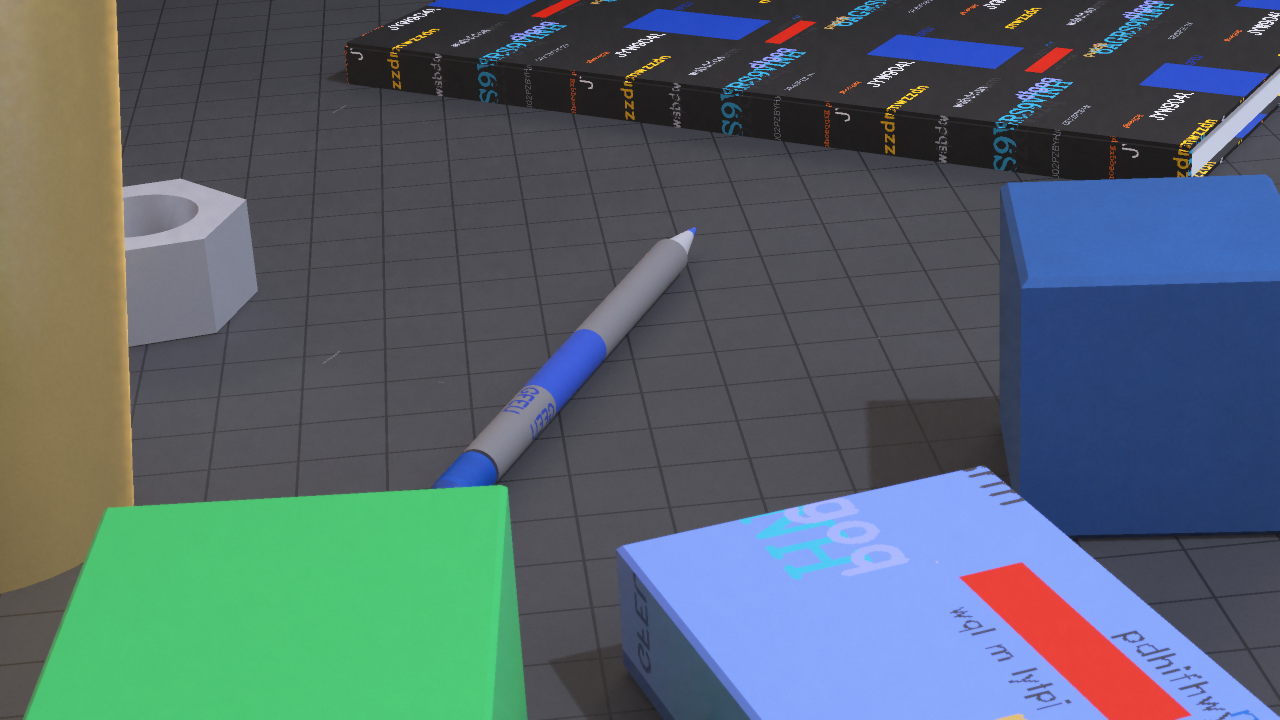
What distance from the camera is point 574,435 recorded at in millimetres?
448

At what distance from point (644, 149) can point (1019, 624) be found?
10.69 inches

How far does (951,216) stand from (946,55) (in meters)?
0.082

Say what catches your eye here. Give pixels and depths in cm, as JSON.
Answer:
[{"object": "pen", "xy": [568, 368], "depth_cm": 45.8}]

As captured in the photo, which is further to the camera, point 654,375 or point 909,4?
point 909,4

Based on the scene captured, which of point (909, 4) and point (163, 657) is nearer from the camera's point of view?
point (163, 657)

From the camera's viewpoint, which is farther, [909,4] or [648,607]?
[909,4]

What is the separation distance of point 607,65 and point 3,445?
0.838 feet

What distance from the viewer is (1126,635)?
333mm

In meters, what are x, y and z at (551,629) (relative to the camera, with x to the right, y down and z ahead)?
(-0.014, 0.041, 0.385)

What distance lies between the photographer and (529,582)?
1.309 feet

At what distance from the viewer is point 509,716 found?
12.25 inches

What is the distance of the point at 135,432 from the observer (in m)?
0.460

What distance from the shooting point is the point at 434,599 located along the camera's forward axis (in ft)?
1.003

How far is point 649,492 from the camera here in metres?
0.426

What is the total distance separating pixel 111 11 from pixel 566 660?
124 millimetres

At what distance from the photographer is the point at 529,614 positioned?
0.389 m

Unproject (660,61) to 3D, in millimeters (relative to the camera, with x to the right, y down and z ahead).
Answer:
(5, -73, 616)
